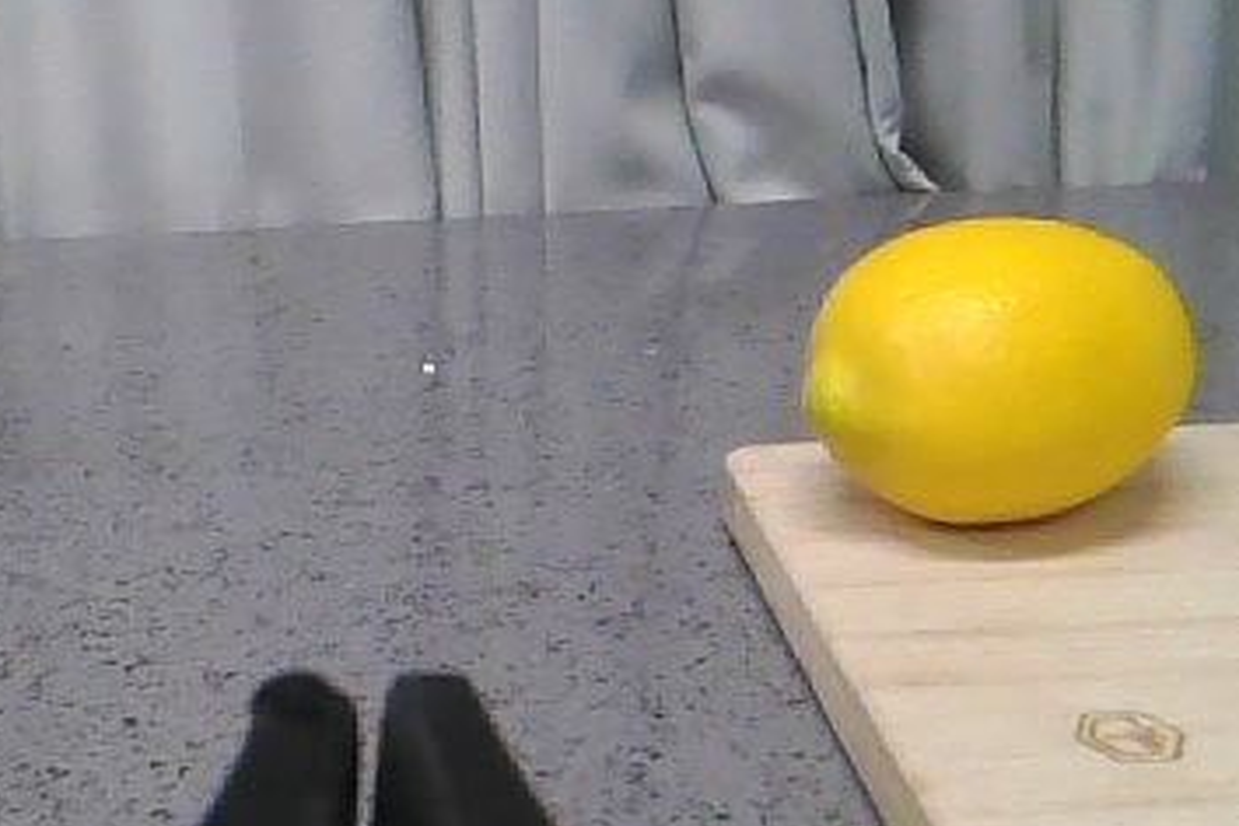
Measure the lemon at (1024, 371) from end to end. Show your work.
Actual span ≈ 7.8 cm
Opposite edges: (810, 371), (1195, 371)
Span in the image = 1195 - 810 = 385 px
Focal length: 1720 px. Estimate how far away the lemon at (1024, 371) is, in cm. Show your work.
Distance = focal length * actual span / span in the image = 1720 * 7.8 / 385 = 34.8 cm
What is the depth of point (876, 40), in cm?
71.0
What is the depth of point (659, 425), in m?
0.494
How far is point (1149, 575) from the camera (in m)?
0.347
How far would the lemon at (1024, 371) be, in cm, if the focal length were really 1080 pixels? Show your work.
Distance = focal length * actual span / span in the image = 1080 * 7.8 / 385 = 21.9 cm
